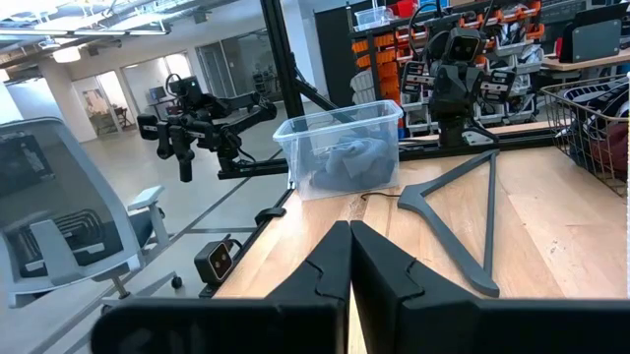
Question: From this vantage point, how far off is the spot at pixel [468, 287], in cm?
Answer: Depth: 35.8 centimeters.

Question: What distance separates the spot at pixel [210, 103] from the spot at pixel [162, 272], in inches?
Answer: ~66.9 inches

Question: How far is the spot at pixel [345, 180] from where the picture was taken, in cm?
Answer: Approximately 64.8 centimeters.

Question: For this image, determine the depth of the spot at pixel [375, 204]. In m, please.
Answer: It's about 0.598 meters away.

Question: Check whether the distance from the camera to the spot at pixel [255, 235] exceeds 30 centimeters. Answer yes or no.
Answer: yes

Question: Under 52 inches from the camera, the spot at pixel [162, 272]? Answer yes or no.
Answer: no

